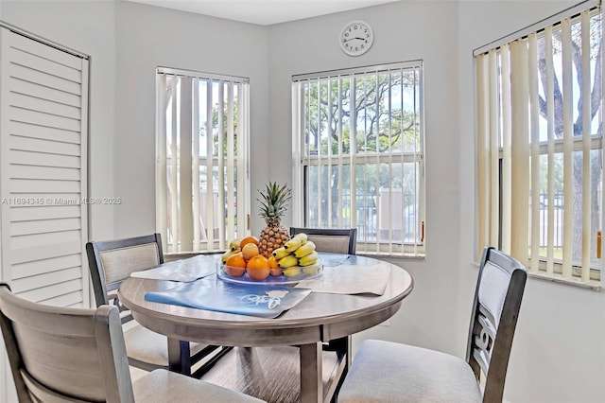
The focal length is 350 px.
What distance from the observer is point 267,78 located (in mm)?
2891

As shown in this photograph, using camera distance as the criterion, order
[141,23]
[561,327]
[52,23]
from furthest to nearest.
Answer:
[141,23] > [52,23] > [561,327]

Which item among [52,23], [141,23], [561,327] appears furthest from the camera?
[141,23]

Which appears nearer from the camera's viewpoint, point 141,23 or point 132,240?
point 132,240

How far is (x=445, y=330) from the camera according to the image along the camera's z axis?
2.44m

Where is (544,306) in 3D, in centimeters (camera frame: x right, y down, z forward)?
(126, 55, 181)

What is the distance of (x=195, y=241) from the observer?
2.69m

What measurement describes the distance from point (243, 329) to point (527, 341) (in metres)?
1.69

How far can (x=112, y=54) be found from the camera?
2445mm

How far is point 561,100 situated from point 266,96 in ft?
6.56

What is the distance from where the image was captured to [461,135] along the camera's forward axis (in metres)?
2.33

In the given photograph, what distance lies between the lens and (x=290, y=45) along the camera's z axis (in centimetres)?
283

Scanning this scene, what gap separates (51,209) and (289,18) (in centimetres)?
216

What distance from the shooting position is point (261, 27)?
2.86 metres

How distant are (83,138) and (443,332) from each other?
2774 mm

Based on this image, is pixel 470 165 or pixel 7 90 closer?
pixel 7 90

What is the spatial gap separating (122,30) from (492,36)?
8.09ft

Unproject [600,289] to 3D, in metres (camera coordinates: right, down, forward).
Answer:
(1.34, 0.39, 1.56)

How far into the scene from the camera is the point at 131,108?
8.32 ft

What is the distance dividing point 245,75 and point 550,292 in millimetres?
2523

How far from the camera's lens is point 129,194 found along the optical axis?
253cm

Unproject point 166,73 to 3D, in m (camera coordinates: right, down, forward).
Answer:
(-1.03, -0.98, 2.66)

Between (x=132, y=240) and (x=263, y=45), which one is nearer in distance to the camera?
(x=132, y=240)
